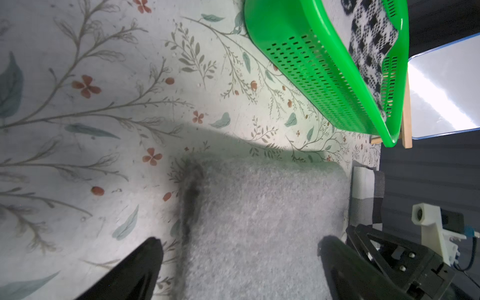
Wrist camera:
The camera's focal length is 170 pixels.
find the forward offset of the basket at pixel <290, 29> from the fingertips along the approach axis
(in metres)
0.126 metres
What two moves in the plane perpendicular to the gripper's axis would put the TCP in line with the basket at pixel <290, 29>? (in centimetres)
4.8 centimetres right, then 11.1 centimetres up
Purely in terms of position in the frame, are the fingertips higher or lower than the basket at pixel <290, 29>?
lower
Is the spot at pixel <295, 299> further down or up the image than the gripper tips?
down
